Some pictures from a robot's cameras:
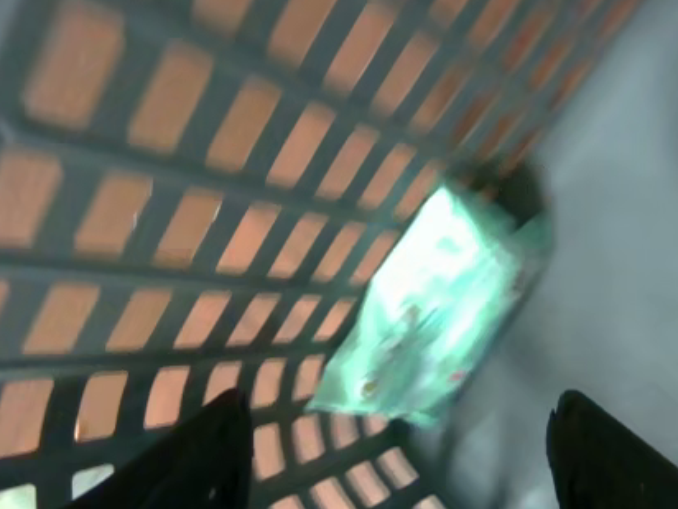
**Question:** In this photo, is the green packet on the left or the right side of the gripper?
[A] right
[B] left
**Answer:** A

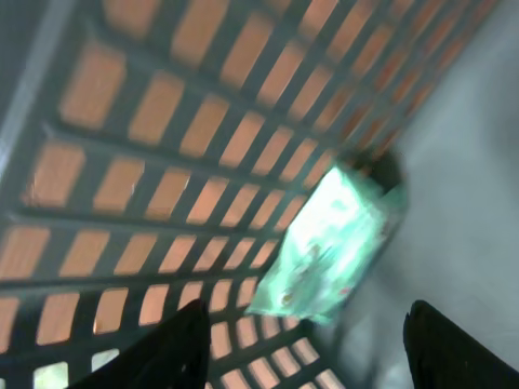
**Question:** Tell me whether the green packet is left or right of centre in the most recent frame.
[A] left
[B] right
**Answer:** B

